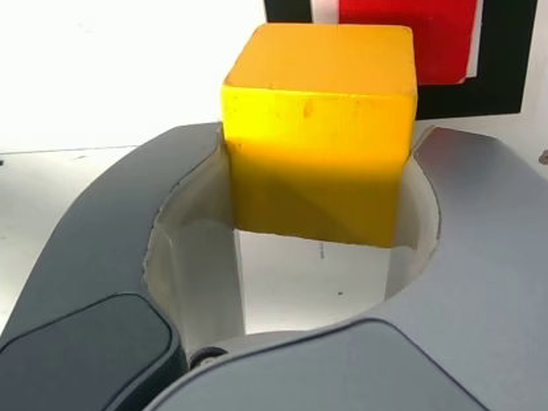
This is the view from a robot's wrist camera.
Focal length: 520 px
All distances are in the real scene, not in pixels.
- How far would I have to move to get from point 69,410 to point 124,75 in a straight line? A rough figure will do. Tell me briefly.
- Going straight from point 69,410 to point 124,75 covers 19cm.
- I need the depth offset of point 506,77 relative to point 11,341, please. A rough figure will do. Tell me briefly.
- The depth of point 506,77 exceeds that of point 11,341 by 14cm.
- what depth is point 68,386 at
A rough figure will do. Answer in a sentence.
- Seen from the camera, point 68,386 lies at a depth of 6cm.
